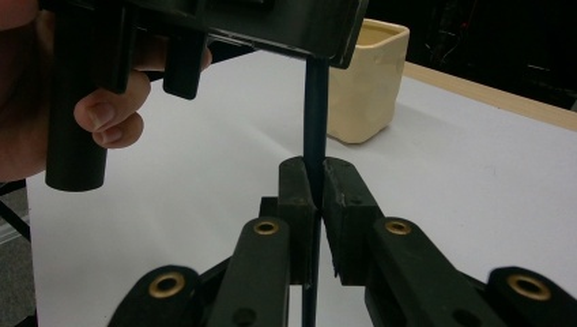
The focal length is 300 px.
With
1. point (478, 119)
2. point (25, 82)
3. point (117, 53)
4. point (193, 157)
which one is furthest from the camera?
point (478, 119)

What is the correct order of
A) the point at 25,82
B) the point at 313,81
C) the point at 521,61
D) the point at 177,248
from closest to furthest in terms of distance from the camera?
the point at 313,81
the point at 25,82
the point at 177,248
the point at 521,61

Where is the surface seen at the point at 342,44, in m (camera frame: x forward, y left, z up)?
(0.086, -0.016, 0.035)

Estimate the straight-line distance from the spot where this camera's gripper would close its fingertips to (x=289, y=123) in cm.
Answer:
26.3

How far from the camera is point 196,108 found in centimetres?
40.9

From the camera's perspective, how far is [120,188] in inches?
11.39

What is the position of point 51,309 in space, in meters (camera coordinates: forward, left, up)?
(0.198, 0.160, -0.099)

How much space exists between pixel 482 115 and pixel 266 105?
275mm

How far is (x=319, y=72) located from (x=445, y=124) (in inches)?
12.80

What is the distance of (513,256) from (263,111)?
0.30 m

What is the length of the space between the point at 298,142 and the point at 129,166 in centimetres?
18.4

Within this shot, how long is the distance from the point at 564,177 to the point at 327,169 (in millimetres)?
305

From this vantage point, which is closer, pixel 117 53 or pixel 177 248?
pixel 117 53

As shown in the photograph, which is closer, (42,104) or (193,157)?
(42,104)

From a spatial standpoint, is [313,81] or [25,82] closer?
[313,81]

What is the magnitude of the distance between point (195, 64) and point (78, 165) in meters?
0.08

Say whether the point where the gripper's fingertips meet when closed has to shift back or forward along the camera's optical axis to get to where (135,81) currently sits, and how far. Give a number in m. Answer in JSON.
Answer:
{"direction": "forward", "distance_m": 0.033}

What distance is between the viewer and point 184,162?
317 mm

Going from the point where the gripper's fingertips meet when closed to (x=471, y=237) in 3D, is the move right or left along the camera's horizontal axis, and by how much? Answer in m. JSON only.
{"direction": "right", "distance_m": 0.132}

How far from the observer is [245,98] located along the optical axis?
16.84 inches

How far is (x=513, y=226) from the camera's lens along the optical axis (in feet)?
0.76

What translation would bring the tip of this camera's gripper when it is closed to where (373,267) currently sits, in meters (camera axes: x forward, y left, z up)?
(-0.041, -0.012, -0.019)

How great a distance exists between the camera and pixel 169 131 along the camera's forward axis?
0.37m

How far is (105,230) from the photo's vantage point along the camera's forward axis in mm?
249

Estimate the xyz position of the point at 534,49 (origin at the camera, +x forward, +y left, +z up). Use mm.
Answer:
(1414, -1185, 546)

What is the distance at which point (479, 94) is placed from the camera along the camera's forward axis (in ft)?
1.45

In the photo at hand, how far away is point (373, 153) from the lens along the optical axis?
314mm
